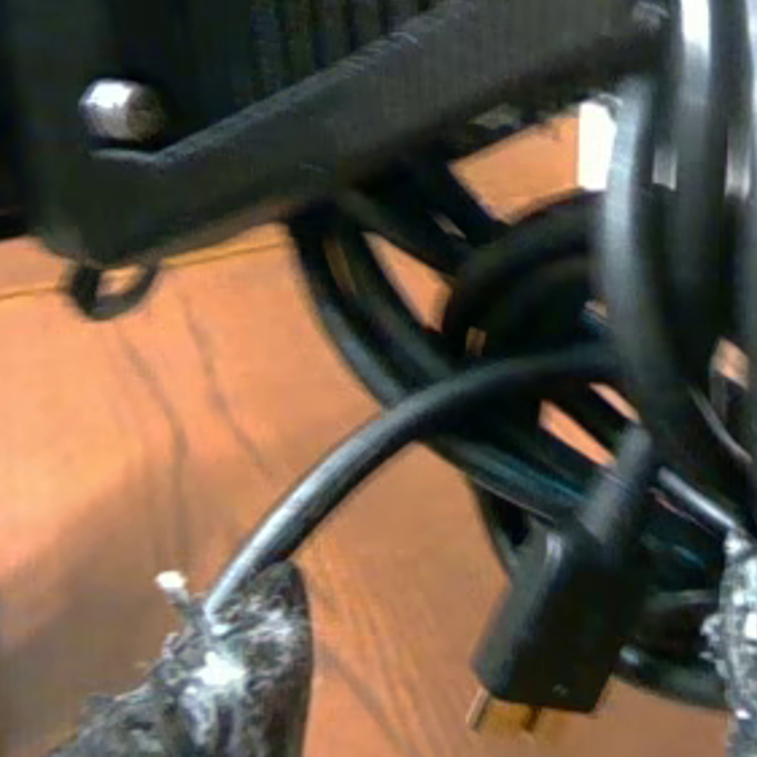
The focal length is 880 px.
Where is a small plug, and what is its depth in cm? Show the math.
Position in the image: (567, 612)
Endpoints: (519, 561), (637, 614)
Apparent size = √((637 − 519)² + (614 − 561)²) = 129 px
True size ≈ 1.4 cm
Depth = focal length × true size / apparent size = 880 × 1.4 / 129 = 9.6 cm
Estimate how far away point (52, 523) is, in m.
0.612
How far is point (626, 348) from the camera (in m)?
0.076
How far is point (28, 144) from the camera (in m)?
0.112
